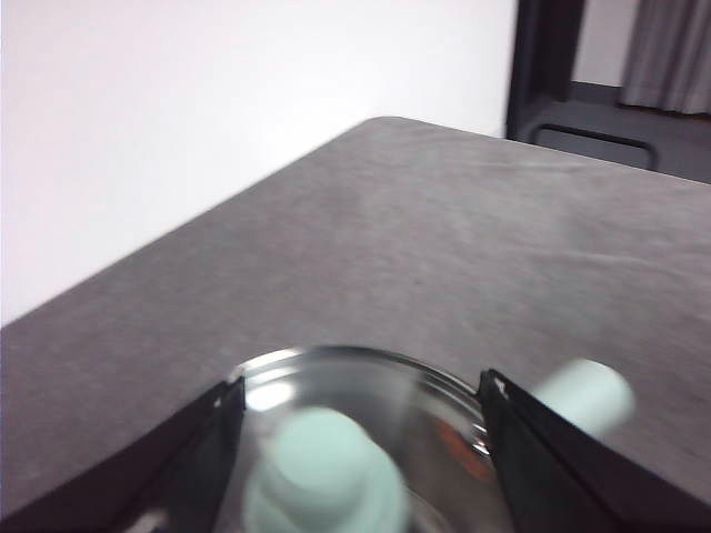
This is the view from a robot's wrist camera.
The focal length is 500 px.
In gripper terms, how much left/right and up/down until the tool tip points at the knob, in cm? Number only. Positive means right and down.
-1.3, 3.4
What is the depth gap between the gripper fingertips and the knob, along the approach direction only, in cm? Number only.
0.9
